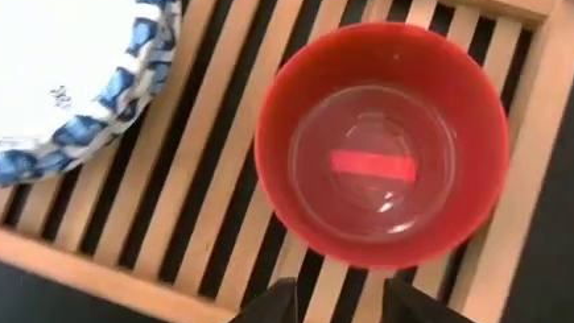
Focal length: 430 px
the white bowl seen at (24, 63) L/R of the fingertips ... Left.
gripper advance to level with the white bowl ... 17.9 cm.
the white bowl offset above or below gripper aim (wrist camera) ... Up 5.8 cm.
